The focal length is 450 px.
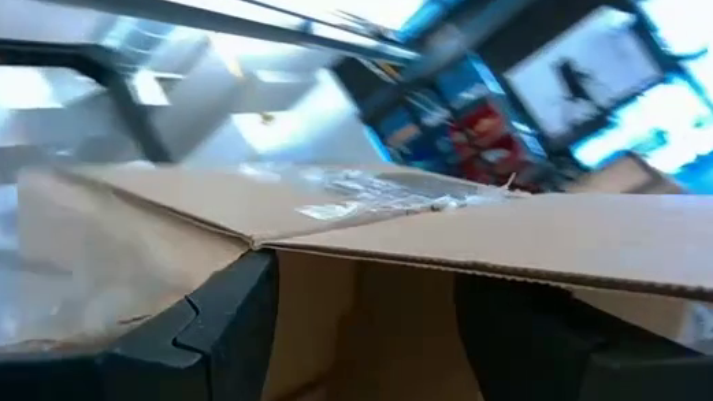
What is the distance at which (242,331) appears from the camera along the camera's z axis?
0.232 ft

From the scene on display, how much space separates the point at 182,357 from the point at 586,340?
2.12 inches

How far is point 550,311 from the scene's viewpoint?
2.82 inches

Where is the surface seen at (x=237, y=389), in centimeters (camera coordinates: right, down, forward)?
(-1.9, 3.0, 7.0)

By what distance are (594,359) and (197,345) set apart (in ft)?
0.17

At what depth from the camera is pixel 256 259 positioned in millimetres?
90

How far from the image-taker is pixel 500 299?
0.269ft

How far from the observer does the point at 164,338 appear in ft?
0.20

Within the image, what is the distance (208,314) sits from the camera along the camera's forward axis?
0.07m

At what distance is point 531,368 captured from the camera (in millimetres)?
73

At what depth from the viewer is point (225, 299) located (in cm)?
7.1

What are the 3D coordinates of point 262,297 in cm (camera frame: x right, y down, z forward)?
(-1.7, 1.8, 8.1)

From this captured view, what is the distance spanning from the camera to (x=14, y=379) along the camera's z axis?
3.4 cm

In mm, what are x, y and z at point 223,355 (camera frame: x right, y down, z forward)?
(-19, 22, 63)
